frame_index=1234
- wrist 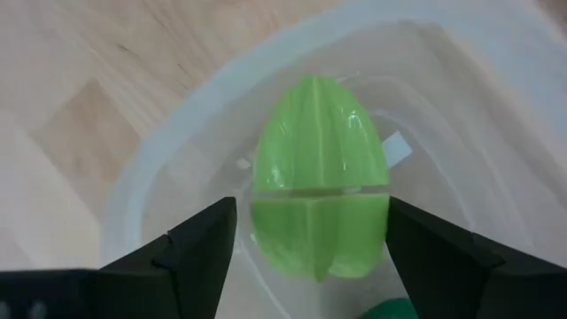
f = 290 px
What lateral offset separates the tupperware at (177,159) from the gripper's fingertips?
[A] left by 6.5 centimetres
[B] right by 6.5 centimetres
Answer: A
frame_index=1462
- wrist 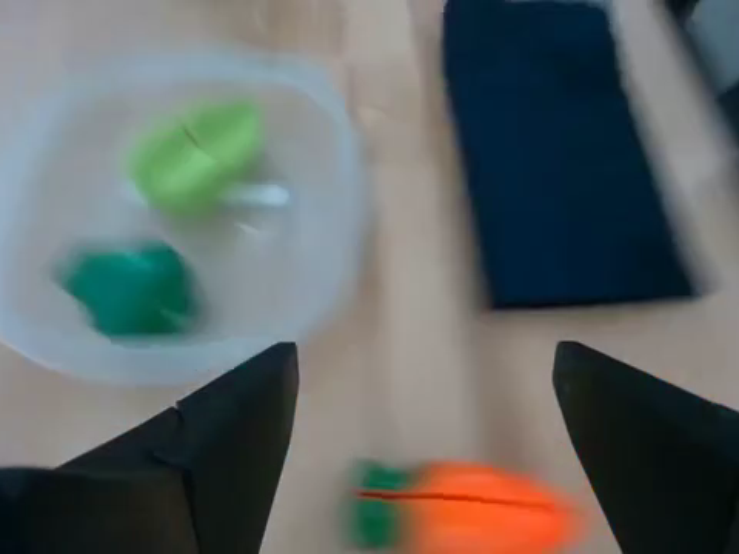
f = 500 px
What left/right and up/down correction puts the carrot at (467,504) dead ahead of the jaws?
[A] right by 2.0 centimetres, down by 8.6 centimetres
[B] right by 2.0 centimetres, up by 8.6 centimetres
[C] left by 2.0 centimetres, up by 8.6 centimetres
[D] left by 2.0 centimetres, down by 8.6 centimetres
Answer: A
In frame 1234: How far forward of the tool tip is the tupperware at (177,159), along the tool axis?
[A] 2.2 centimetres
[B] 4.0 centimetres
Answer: B
